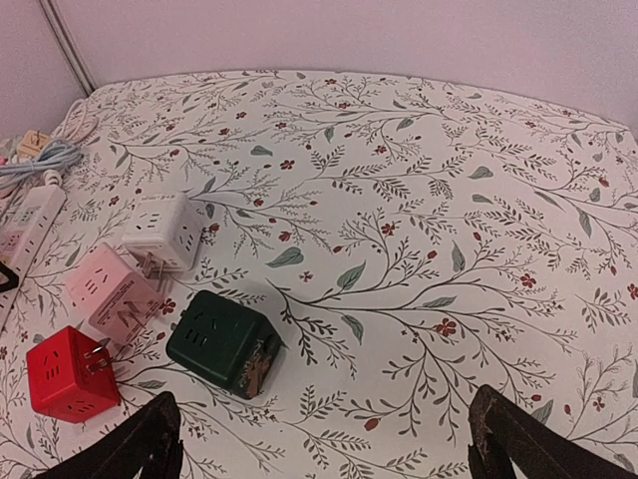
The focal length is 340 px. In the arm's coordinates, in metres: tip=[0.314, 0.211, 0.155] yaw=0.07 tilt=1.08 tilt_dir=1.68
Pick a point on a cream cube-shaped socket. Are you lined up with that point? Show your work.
Cream cube-shaped socket: pixel (164, 225)
Going straight down, the gripper lands at: (337, 439)
Error right in the picture ≈ -0.141 m
Error up in the picture ≈ 0.160 m
Picture right, in the arm's axes = (cos(yaw), sin(yaw)) = (cos(0.07), sin(0.07)) = (0.998, 0.070)
Picture up, in the arm's axes = (-sin(yaw), cos(yaw)) = (-0.070, 0.998)
Move = error right × picture right + error up × picture up = -0.141 × (0.998, 0.070) + 0.160 × (-0.070, 0.998) = (-0.152, 0.150) m
New position = tip + move = (0.314, 0.211) + (-0.152, 0.150) = (0.162, 0.361) m
Length of the move = √((-0.152)² + 0.150²) = 0.214 m
Lined up (within 0.02 m)? 0.214 ≥ 0.02, so no
